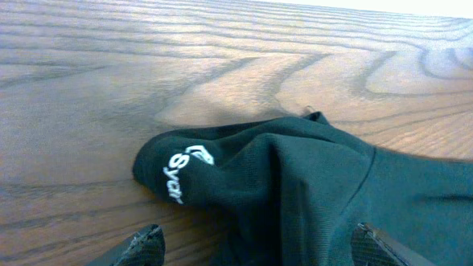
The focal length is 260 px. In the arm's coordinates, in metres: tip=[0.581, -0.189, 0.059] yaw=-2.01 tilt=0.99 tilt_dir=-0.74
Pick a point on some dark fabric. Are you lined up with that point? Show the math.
Dark fabric: pixel (281, 197)
Going straight down, the gripper lands at: (211, 249)
Gap right in the image: about 0.030 m
Gap up in the image: about 0.027 m
Image right, in the arm's axes = (cos(yaw), sin(yaw)) = (cos(-2.01), sin(-2.01)) = (-0.425, -0.905)
Image up, in the arm's axes = (-sin(yaw), cos(yaw)) = (0.905, -0.425)
Move = gap right * image right + gap up * image up = 0.030 * (-0.425, -0.905) + 0.027 * (0.905, -0.425) = (0.012, -0.039) m
Goal = tip + move = (0.581, -0.189) + (0.012, -0.039) = (0.593, -0.228) m
Length of the move = sqrt(0.012^2 + (-0.039)^2) = 0.041 m
Lined up (within 0.02 m)? 0.041 >= 0.02, so no
